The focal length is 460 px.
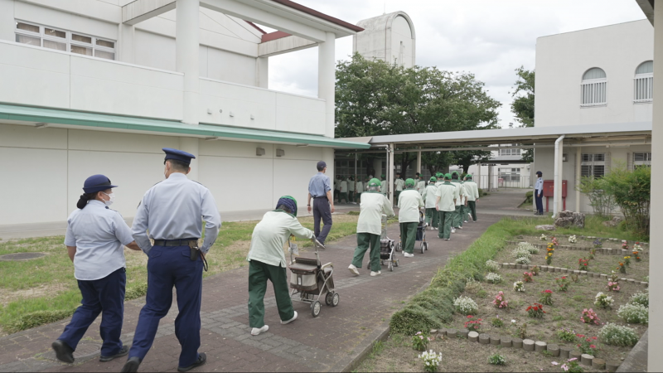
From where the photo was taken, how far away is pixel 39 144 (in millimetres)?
13422

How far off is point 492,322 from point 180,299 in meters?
3.71

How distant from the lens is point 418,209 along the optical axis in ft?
32.2

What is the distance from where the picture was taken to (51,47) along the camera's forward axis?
1599cm

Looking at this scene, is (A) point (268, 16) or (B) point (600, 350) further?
(A) point (268, 16)

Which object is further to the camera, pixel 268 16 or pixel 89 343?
pixel 268 16

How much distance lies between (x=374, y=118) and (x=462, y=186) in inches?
610

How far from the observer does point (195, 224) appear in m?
4.42

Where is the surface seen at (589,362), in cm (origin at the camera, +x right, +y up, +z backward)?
(249, -170, -444)

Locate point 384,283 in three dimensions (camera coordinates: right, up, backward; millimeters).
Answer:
(918, -1673, -7902)

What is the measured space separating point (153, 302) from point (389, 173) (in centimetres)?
1806

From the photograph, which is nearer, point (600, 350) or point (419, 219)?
point (600, 350)

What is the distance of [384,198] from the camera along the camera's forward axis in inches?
330

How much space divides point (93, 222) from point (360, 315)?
3450 millimetres

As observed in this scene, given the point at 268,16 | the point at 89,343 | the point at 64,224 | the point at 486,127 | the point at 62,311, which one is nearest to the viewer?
the point at 89,343

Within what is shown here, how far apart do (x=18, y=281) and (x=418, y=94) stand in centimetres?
2508

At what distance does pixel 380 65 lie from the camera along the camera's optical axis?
2989 centimetres

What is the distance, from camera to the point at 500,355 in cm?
477

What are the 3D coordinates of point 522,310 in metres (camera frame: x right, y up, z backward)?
(2.62, -1.70, -6.30)

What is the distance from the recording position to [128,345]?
198 inches

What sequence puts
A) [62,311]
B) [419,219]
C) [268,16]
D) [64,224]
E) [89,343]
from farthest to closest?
[268,16] → [64,224] → [419,219] → [62,311] → [89,343]

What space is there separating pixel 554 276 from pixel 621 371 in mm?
4505

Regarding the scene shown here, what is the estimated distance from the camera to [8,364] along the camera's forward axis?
14.9ft
